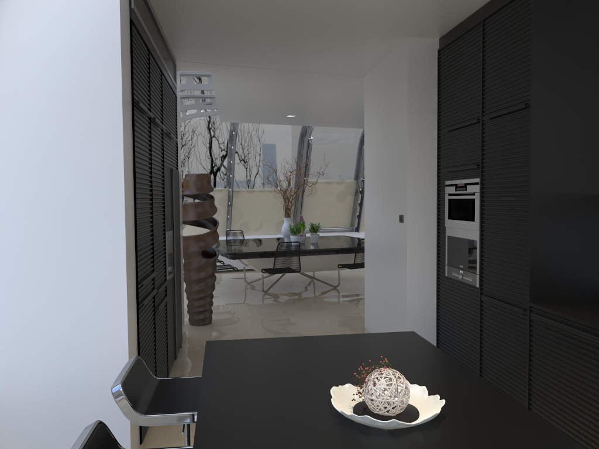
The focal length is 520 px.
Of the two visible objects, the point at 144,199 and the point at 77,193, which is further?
the point at 144,199

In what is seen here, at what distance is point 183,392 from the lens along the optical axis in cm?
207

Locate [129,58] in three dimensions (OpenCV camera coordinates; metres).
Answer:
(-0.97, -0.94, 2.95)

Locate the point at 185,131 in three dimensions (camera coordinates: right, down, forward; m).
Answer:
(-2.25, -1.84, 10.22)

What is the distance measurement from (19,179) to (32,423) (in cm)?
130

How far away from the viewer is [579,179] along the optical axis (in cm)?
323

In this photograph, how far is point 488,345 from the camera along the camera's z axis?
12.3 ft

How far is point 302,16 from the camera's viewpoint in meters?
3.94

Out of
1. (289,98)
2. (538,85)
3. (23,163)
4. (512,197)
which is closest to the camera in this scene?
(23,163)

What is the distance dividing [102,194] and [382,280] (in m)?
3.29

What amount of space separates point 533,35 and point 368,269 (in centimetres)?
329

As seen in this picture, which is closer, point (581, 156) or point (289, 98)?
point (581, 156)

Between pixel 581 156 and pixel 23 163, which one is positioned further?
pixel 581 156

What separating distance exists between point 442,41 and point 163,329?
3349mm

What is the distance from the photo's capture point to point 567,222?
127 inches

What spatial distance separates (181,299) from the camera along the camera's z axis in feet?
17.2

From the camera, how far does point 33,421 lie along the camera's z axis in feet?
9.06

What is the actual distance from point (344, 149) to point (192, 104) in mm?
4088

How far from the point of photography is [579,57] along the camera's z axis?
126 inches

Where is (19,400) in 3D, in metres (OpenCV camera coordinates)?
(-1.48, 0.93, 2.75)

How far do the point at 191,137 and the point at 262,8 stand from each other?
22.4ft

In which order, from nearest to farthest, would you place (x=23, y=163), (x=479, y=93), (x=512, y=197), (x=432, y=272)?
(x=23, y=163) < (x=512, y=197) < (x=479, y=93) < (x=432, y=272)

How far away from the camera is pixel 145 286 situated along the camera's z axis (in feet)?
11.0
